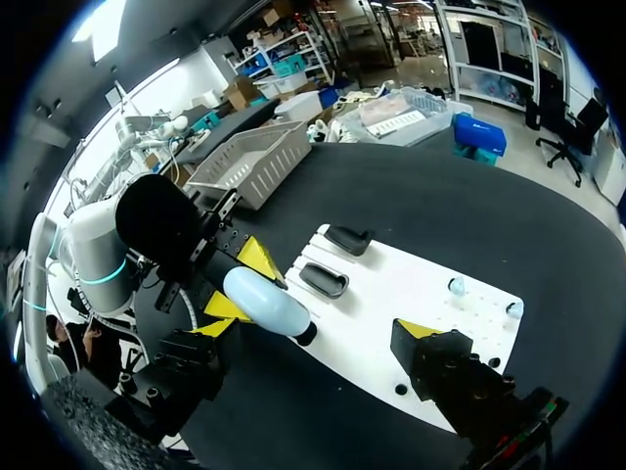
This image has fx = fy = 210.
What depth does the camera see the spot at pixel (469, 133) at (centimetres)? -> Close to 78.7 cm.
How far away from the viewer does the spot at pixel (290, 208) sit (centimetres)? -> I'd say 37.4 cm.
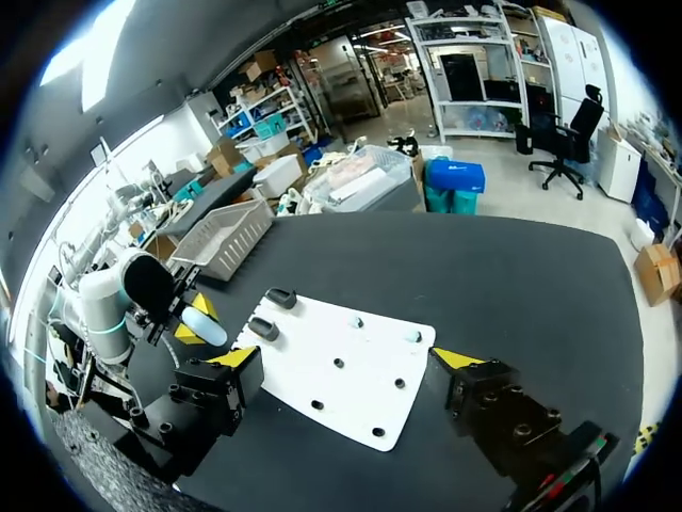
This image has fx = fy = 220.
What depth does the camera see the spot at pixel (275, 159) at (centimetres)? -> Close to 250.1 cm.
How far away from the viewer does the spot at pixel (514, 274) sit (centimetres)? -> I'd say 26.1 cm.
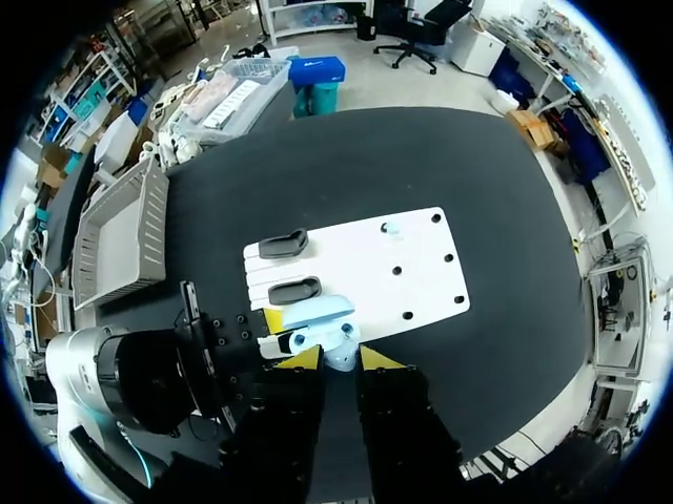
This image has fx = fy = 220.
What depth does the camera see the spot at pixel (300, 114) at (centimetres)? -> Close to 115.0 cm.
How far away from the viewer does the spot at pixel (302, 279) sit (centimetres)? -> I'd say 25.9 cm.
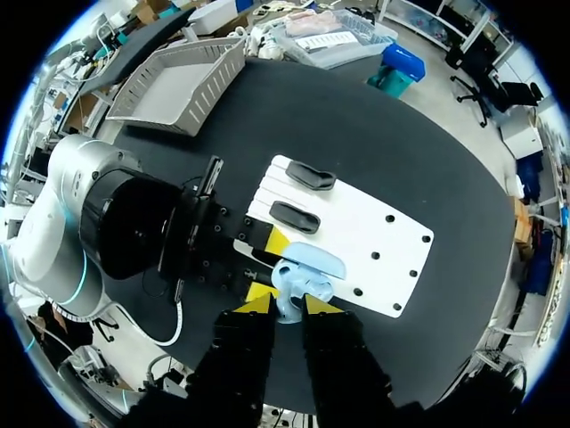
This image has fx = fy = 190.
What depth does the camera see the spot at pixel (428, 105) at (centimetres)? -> Close to 103.8 cm.
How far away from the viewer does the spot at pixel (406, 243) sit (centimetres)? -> I'd say 25.6 cm.
